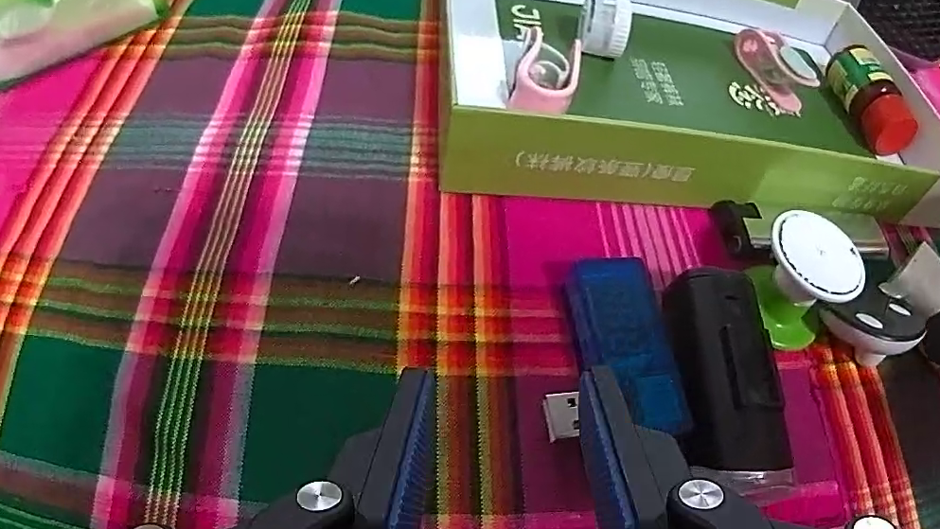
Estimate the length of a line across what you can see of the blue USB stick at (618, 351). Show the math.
Actual size ≈ 2.4 cm
Edges: (579, 363), (668, 338)
Size in the image = √((668 - 579)² + (363 - 338)²) = 92 px
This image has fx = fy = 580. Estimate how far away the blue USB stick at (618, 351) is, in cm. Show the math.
Distance = focal length · actual size / size in the image = 580 · 2.4 / 92 = 15.1 cm
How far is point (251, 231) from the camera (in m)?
0.162
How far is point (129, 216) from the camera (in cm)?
15.7
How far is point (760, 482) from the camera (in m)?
0.121
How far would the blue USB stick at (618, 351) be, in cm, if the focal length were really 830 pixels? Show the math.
Distance = focal length · actual size / size in the image = 830 · 2.4 / 92 = 21.7 cm
